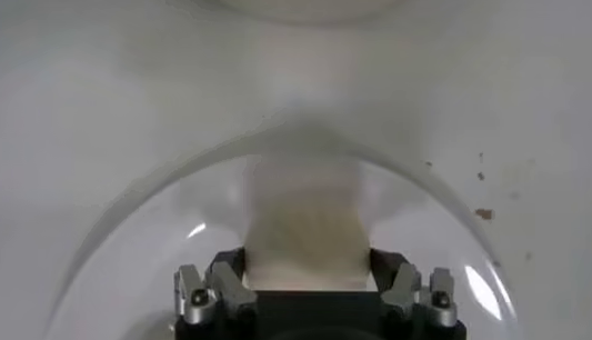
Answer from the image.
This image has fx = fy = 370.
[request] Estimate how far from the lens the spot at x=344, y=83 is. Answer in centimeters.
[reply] roughly 28.8 centimeters
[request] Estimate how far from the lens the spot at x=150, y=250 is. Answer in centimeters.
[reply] roughly 23.6 centimeters
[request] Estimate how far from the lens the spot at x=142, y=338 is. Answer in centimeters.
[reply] roughly 23.3 centimeters
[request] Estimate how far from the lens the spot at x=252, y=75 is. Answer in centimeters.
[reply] roughly 28.0 centimeters
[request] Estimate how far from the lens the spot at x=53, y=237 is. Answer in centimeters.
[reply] roughly 24.4 centimeters
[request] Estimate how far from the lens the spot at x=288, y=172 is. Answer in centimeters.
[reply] roughly 25.6 centimeters
